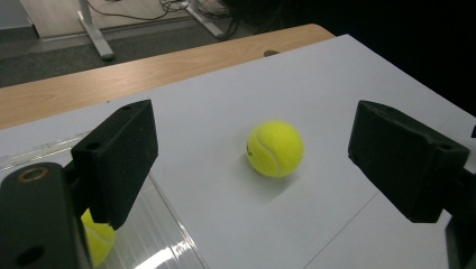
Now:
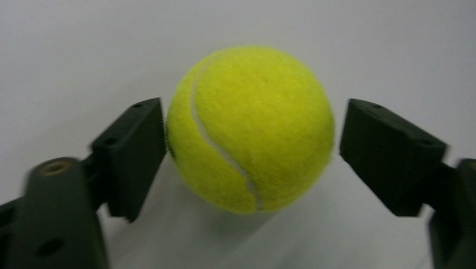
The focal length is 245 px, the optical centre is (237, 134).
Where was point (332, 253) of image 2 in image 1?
[316, 204]
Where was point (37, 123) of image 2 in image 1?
[194, 147]
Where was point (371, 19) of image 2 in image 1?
[323, 117]
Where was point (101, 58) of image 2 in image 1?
[215, 127]
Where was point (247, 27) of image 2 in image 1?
[270, 118]
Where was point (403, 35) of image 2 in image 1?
[338, 123]
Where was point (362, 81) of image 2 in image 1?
[321, 140]
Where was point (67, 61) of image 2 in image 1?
[203, 127]
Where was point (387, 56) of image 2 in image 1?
[332, 131]
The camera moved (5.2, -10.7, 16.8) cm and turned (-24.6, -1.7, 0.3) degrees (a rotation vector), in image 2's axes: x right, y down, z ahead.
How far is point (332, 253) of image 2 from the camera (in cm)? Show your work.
In image 1: (316, 204)
Lens distortion: small
Corrected for the turn = (316, 204) rotated by (24.6, 1.7, -0.3) degrees = (322, 96)
Disparity in y = 96 − 253 = -157 px
Pixels from centre = 96 − 134 = -38 px
Depth = (focal length × move down − pixels from centre × move ahead) ÷ disparity = (245 × (-10.7) − (-38) × 16.8) ÷ (-157) = (-2621.5 − (-638.4)) ÷ (-157) = -1983.1 ÷ (-157) = 12.6 cm
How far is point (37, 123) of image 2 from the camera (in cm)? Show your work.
In image 1: (194, 147)
Lens distortion: small
Corrected for the turn = (194, 147) rotated by (24.6, 1.7, -0.3) degrees = (198, 38)
Disparity in x = 198 − 37 = 161 px
Pixels from centre = 198 − 237 = -39 px
Depth = (focal length × move right − pixels from centre × move ahead) ÷ disparity = (245 × 5.2 − (-39) × 16.8) ÷ 161 = (1274 − (-655.2)) ÷ 161 = 1929.2 ÷ 161 = 12.0 cm
